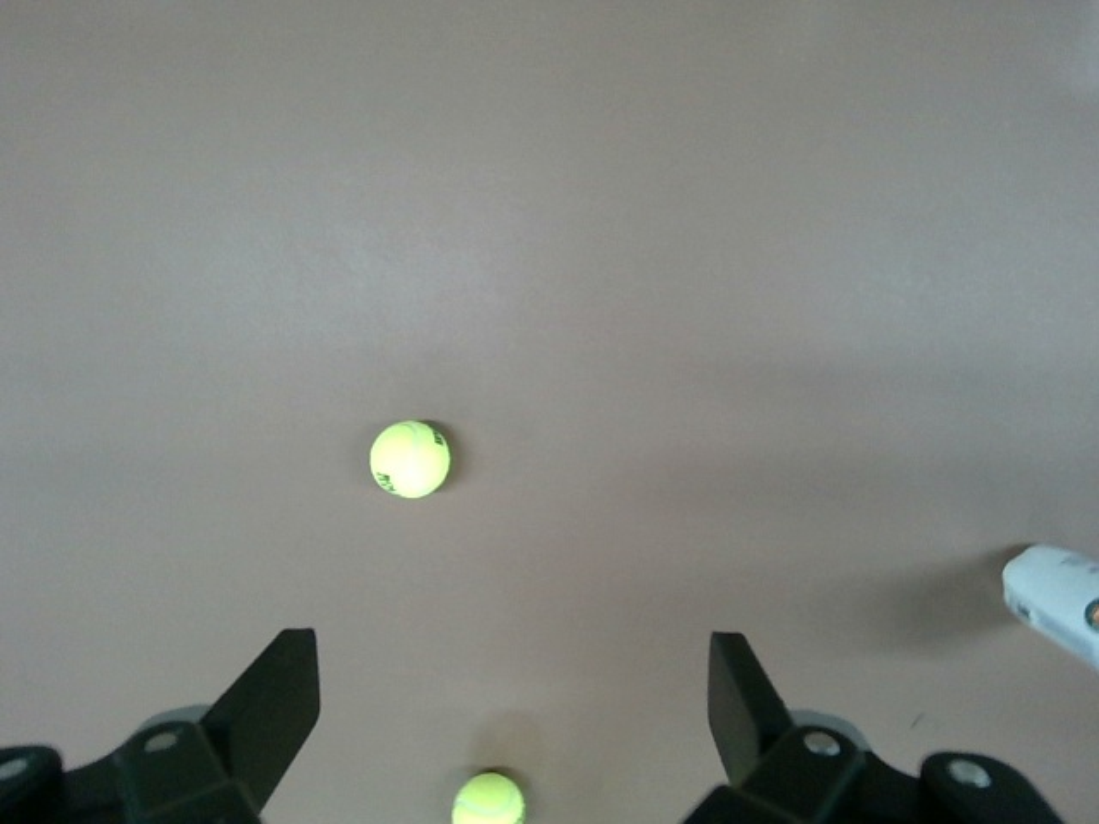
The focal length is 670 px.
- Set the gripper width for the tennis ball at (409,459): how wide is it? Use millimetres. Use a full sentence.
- From the image, the width of the tennis ball at (409,459) is estimated at 71mm.
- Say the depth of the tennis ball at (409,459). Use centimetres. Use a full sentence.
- From the lens, the tennis ball at (409,459) is about 57.0cm away.
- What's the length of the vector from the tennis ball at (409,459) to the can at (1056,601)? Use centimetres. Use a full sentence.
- From the tennis ball at (409,459) to the can at (1056,601) it is 54.0cm.
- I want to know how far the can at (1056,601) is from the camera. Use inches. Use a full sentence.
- Measured from the camera, the can at (1056,601) is 20.8in away.
